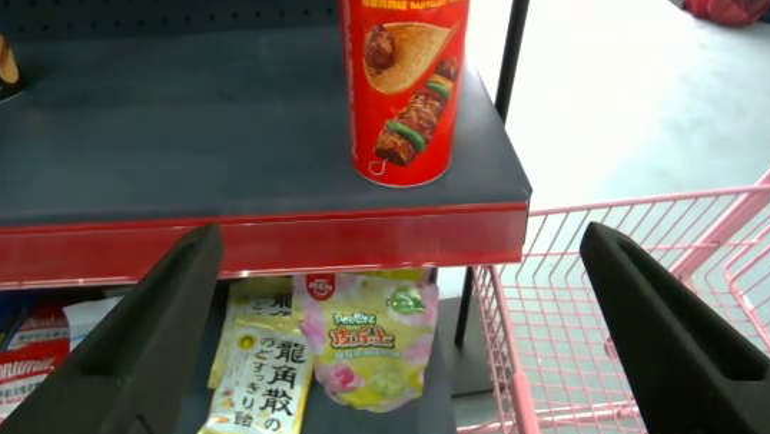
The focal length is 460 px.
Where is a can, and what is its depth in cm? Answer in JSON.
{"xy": [404, 32], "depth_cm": 22.5}
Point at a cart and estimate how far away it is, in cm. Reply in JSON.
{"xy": [719, 231], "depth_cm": 67.5}
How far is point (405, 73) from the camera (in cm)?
24.0
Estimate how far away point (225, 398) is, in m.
0.640
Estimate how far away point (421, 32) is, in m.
0.226
